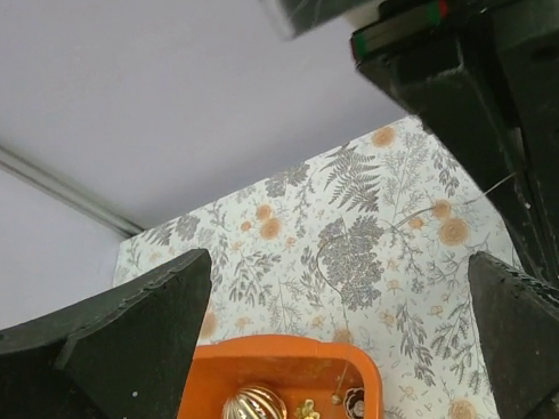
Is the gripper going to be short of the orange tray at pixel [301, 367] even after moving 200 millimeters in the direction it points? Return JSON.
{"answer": false}
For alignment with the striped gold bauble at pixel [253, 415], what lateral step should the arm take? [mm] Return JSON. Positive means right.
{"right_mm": -100}
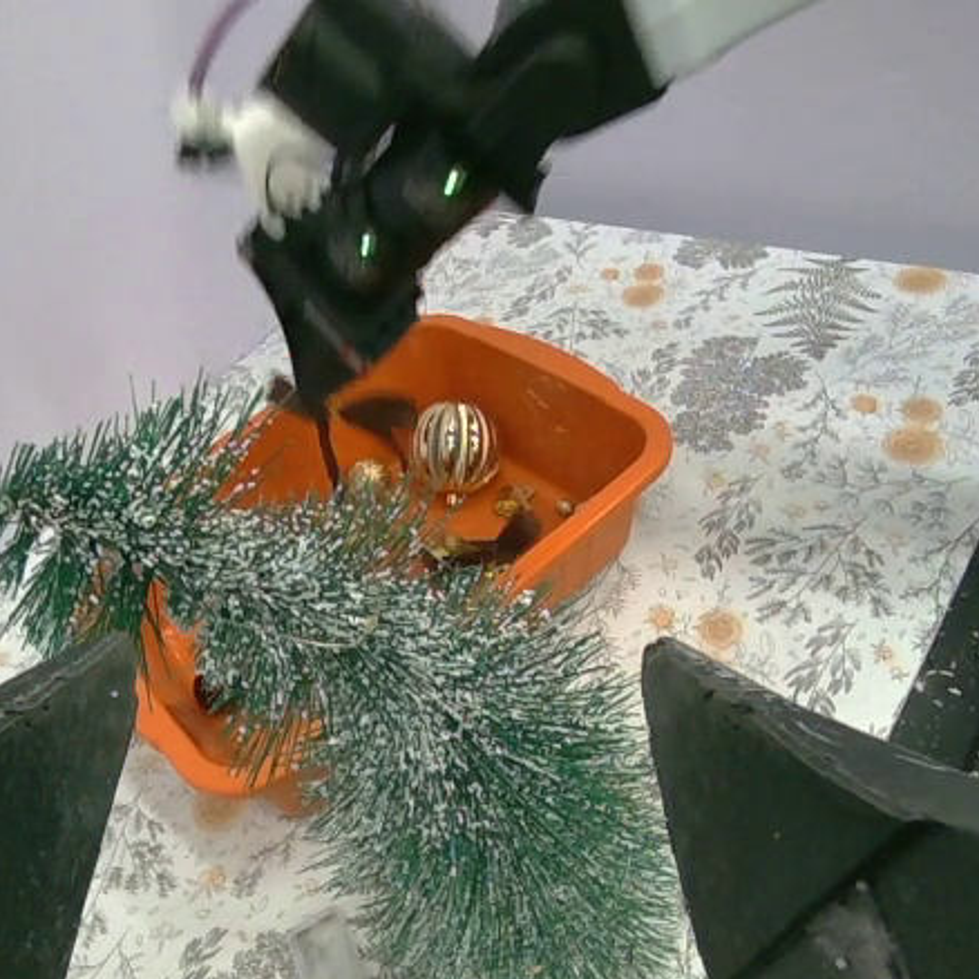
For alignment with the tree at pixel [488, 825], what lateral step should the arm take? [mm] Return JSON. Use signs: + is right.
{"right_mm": 28}
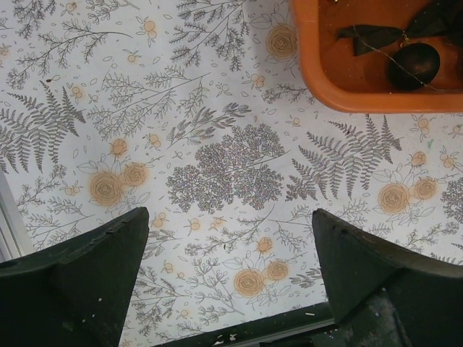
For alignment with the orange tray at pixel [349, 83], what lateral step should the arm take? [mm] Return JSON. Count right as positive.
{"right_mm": 138}
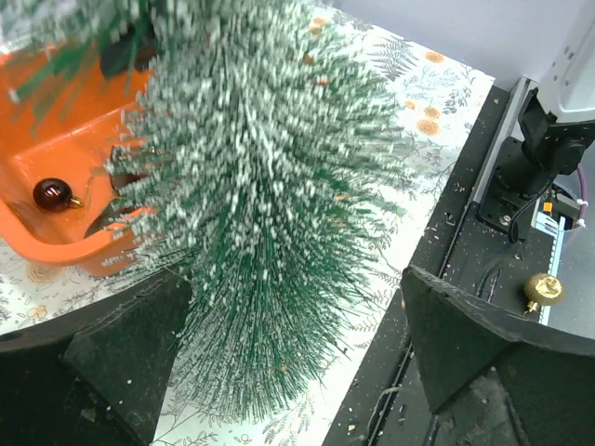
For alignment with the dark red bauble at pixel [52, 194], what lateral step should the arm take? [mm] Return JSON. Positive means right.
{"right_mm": -269}
